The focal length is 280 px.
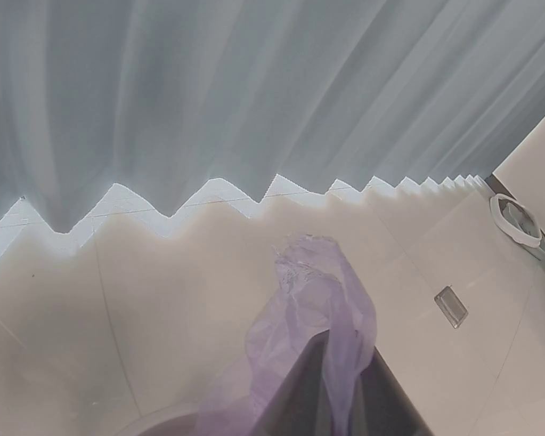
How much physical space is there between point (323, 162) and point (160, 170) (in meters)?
0.40

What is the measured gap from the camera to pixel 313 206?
2.652 ft

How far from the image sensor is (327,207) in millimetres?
828

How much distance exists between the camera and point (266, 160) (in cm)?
61.0

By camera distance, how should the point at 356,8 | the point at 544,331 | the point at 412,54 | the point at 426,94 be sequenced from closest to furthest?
the point at 356,8 → the point at 412,54 → the point at 426,94 → the point at 544,331

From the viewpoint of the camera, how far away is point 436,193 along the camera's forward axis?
1.17 meters

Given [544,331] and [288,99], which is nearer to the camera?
[288,99]

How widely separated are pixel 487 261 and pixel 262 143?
108.1 centimetres

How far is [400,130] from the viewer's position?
0.71 m

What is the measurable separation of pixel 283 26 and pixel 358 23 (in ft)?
0.41

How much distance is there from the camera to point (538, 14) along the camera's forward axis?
42.3cm

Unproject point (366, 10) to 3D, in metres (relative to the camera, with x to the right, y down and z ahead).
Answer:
(0.138, -0.334, 0.355)

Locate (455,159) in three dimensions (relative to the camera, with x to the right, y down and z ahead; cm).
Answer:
(81.3, -25.8, 104.3)

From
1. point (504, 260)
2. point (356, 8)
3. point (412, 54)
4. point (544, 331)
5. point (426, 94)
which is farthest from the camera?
point (504, 260)

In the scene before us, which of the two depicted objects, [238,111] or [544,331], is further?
[544,331]

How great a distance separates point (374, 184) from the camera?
39.24 inches

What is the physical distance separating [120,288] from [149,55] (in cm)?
38.5

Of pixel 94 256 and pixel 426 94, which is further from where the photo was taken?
pixel 426 94

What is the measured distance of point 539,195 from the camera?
1.30 meters

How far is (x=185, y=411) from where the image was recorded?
21.0 cm

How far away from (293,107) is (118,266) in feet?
1.46

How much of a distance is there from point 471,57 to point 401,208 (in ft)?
1.94

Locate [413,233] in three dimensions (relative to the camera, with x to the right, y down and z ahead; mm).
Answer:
(495, 63, 901)
